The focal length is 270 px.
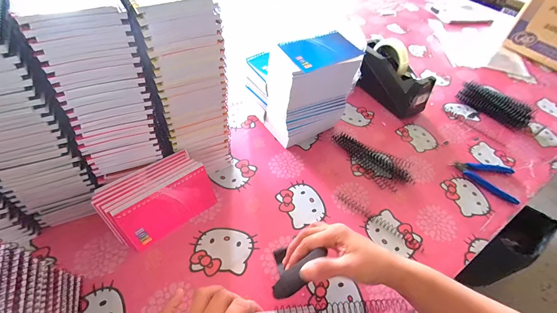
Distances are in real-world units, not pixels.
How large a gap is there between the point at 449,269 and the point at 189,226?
0.396 metres

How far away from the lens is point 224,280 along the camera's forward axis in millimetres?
367

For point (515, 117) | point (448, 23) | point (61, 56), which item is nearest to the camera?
point (61, 56)

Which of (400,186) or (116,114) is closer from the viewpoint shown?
(116,114)

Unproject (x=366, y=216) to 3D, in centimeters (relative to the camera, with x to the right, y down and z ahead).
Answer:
(14.7, 10.0, 44.5)

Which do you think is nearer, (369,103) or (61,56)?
(61,56)

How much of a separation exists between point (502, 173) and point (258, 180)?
0.476 meters

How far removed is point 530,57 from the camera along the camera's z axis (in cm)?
83.5

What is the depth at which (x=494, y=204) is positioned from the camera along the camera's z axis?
47.9 centimetres

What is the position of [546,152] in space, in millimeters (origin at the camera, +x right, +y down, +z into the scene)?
(587, -9, 587)

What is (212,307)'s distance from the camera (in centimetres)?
26.2

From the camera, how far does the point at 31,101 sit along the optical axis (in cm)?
27.7

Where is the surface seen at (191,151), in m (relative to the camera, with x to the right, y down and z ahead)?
(-0.139, -0.008, 0.428)

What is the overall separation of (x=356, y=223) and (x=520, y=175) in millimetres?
368

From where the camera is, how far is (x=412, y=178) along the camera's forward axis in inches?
19.66

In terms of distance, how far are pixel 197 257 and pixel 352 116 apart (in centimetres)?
43.7

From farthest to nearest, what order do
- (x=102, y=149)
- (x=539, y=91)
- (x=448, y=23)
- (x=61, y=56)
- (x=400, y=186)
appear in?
(x=448, y=23), (x=539, y=91), (x=400, y=186), (x=102, y=149), (x=61, y=56)

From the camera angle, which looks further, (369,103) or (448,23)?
(448,23)

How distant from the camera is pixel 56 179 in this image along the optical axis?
0.349 m

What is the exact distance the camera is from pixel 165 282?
36.2 centimetres

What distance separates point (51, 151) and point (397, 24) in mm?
1057

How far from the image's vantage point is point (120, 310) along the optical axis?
33.7 cm

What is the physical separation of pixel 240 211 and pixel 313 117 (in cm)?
21.9
